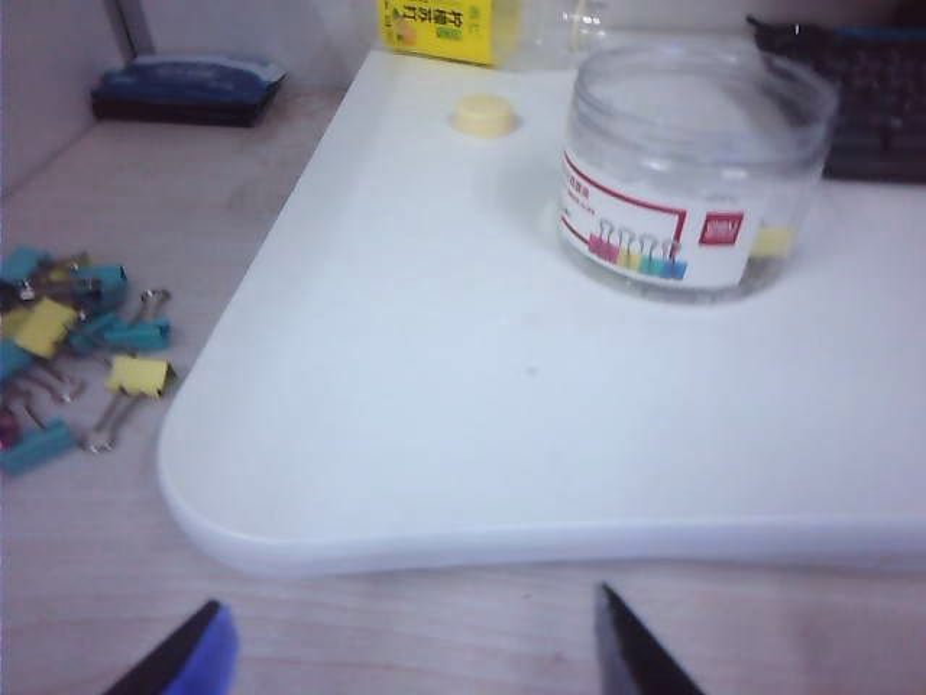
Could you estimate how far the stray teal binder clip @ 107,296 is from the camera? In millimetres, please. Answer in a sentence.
The estimated depth of the stray teal binder clip @ 107,296 from the camera is 331 millimetres.
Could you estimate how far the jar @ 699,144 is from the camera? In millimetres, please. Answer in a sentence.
The estimated depth of the jar @ 699,144 from the camera is 225 millimetres.
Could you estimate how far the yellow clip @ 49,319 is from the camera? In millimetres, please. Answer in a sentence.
The estimated depth of the yellow clip @ 49,319 from the camera is 307 millimetres.
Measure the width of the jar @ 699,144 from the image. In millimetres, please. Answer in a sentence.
The real-world width of the jar @ 699,144 is close to 91 millimetres.
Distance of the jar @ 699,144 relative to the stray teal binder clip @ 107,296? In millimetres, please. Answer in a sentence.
From the stray teal binder clip @ 107,296 to the jar @ 699,144 it is 285 millimetres.
